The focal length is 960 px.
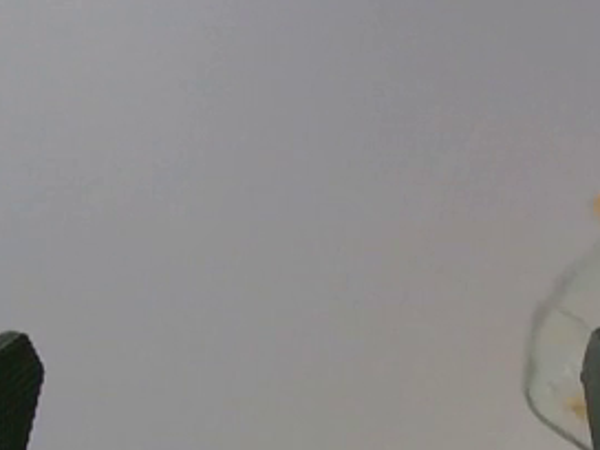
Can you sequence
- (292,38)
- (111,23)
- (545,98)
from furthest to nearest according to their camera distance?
(545,98)
(292,38)
(111,23)

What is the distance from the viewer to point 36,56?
66.3 centimetres

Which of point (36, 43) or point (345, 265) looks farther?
point (345, 265)

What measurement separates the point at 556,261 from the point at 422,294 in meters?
0.14

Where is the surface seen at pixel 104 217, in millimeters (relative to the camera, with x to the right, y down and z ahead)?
(-131, -5, 656)

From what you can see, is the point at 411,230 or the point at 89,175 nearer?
the point at 89,175

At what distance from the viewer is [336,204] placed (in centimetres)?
72.4

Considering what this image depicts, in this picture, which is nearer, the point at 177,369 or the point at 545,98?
the point at 177,369

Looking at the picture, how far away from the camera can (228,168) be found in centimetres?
69.7

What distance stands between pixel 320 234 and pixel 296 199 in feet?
0.10

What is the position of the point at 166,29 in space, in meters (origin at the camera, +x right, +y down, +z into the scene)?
(-0.096, -0.142, 0.702)

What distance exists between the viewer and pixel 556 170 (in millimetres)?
810

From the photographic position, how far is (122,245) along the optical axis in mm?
655

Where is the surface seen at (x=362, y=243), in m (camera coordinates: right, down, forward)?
(0.049, 0.014, 0.725)

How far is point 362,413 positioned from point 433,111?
0.25m

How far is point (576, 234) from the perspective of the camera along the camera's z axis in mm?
803

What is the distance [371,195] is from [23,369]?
1.966 ft

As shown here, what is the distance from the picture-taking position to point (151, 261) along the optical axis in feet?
2.17

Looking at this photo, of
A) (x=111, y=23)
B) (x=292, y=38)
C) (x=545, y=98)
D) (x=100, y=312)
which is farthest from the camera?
(x=545, y=98)

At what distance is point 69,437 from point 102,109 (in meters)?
0.22

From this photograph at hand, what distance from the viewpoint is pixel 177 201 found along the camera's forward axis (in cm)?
67.8

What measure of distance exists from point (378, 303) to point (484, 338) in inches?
3.78

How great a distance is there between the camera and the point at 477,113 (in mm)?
790
